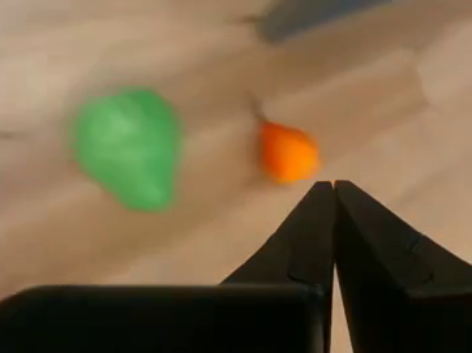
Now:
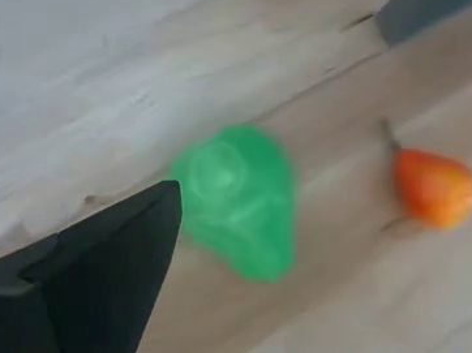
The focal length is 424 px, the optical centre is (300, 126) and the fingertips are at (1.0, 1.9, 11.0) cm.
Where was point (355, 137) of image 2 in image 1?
[231, 108]
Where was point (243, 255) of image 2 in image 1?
[131, 188]
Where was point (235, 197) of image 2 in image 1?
[130, 142]
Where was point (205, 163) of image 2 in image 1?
[107, 113]
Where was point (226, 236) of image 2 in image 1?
[119, 171]
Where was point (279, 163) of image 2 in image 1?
[169, 120]
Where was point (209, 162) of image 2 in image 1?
[111, 112]
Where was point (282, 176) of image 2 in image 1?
[170, 130]
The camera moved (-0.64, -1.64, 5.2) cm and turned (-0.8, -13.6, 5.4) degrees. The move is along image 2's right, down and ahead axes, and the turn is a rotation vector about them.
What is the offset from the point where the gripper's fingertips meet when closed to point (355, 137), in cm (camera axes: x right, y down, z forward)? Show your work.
In image 1: (231, 108)
Lens distortion: small
Without the rotation = (231, 108) rotated by (0.8, 13.6, -5.4) degrees = (330, 104)
Disparity in y = 104 - 137 = -33 px
Pixels from centre = 104 - 126 = -22 px
Depth = (focal length × move down - pixels from centre × move ahead) / disparity = (424 × (-1.64) - (-22) × 5.2) / (-33) = (-695.36 - (-114.4)) / (-33) = -580.96 / (-33) = 17.6 cm
Right of the camera = (x - centre x) × depth / focal length = (355 - 300) × 17.6 / 424 = 2.3 cm
Down from the camera = (y - centre y) × depth / focal length = (137 - 126) × 17.6 / 424 = 0.5 cm
From the fingertips = (right, down, depth) - fingertips = (2.3, 0.5, 17.6) - (1.0, 1.9, 11.0) = (1.3, -1.4, 6.6) cm
Would the fingertips close on that exact spot? no
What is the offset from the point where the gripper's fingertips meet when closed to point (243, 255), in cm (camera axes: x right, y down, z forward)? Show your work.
In image 1: (131, 188)
Lens distortion: small
Without the rotation = (131, 188) rotated by (0.8, 13.6, -5.4) degrees = (245, 188)
Disparity in y = 188 - 255 = -67 px
Pixels from centre = 188 - 126 = 62 px
Depth = (focal length × move down - pixels from centre × move ahead) / disparity = (424 × (-1.64) - 62 × 5.2) / (-67) = (-695.36 - 322.4) / (-67) = -1017.76 / (-67) = 15.2 cm
Right of the camera = (x - centre x) × depth / focal length = (243 - 300) × 15.2 / 424 = -2.0 cm
Down from the camera = (y - centre y) × depth / focal length = (255 - 126) × 15.2 / 424 = 4.6 cm
From the fingertips = (right, down, depth) - fingertips = (-2.0, 4.6, 15.2) - (1.0, 1.9, 11.0) = (-3.0, 2.7, 4.2) cm
Would the fingertips close on that exact spot? no
